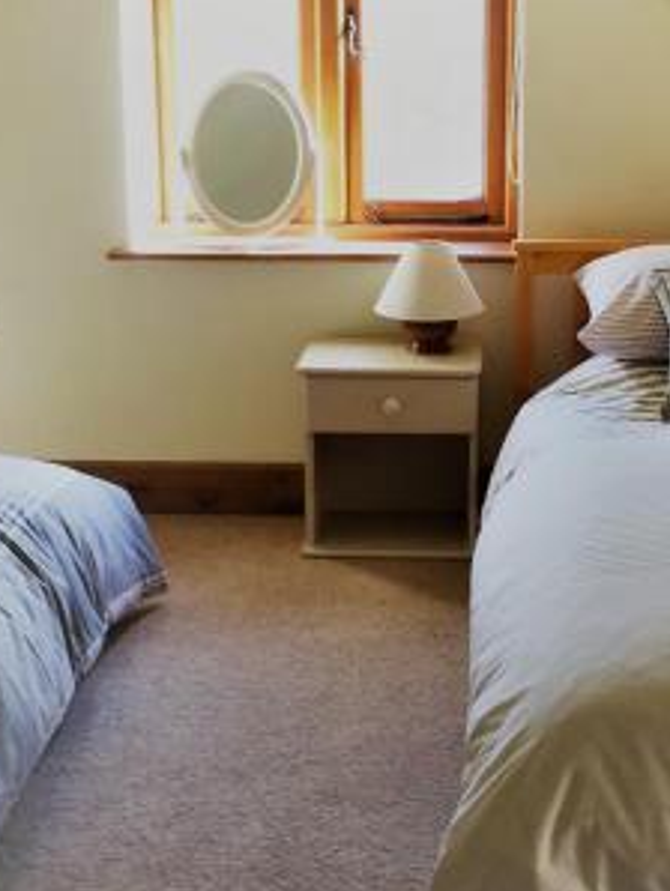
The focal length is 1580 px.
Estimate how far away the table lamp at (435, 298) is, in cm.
395.7
